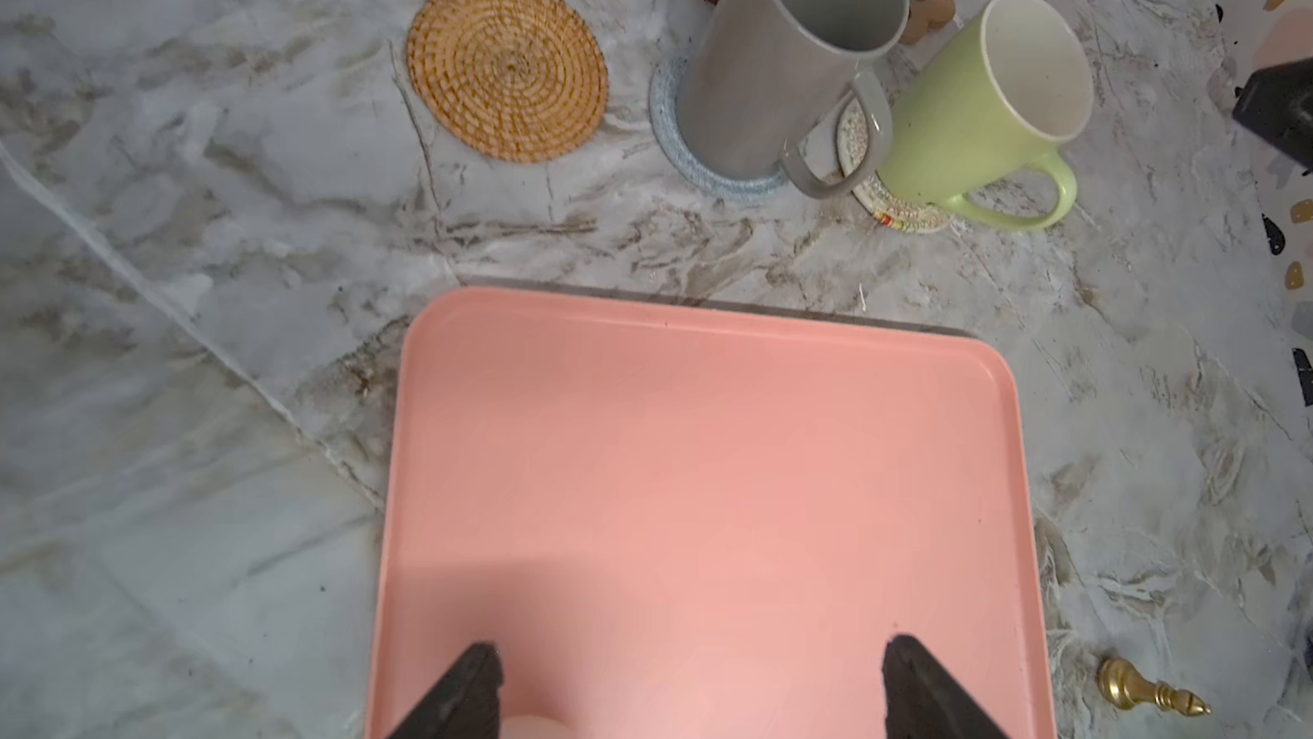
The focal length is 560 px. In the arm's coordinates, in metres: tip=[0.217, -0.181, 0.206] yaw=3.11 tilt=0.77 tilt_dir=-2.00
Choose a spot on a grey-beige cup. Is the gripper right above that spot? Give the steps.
Grey-beige cup: at (840, 11)
Spot straight below the gripper: (542, 564)
Gap right in the picture ≈ 0.127 m
Gap up in the picture ≈ 0.259 m
Picture right, in the arm's axes = (cos(yaw), sin(yaw)) = (cos(3.11), sin(3.11)) = (-1.000, 0.032)
Picture up, in the arm's axes = (-sin(yaw), cos(yaw)) = (-0.032, -1.000)
Move = gap right × picture right + gap up × picture up = 0.127 × (-1.000, 0.032) + 0.259 × (-0.032, -1.000) = (-0.135, -0.255) m
New position = tip + move = (0.217, -0.181) + (-0.135, -0.255) = (0.082, -0.436) m
Distance to move = √((-0.135)² + (-0.255)²) = 0.289 m
Lined up (within 0.02 m)? 0.289 ≥ 0.02, so no
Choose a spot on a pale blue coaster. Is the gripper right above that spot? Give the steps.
Pale blue coaster: at (745, 191)
Spot straight below the gripper: (542, 564)
Gap right in the picture ≈ 0.112 m
Gap up in the picture ≈ 0.203 m
Picture right, in the arm's axes = (cos(yaw), sin(yaw)) = (cos(3.11), sin(3.11)) = (-1.000, 0.032)
Picture up, in the arm's axes = (-sin(yaw), cos(yaw)) = (-0.032, -1.000)
Move = gap right × picture right + gap up × picture up = 0.112 × (-1.000, 0.032) + 0.203 × (-0.032, -1.000) = (-0.118, -0.199) m
New position = tip + move = (0.217, -0.181) + (-0.118, -0.199) = (0.099, -0.380) m
Distance to move = √((-0.118)² + (-0.199)²) = 0.231 m
Lined up (within 0.02 m)? 0.231 ≥ 0.02, so no
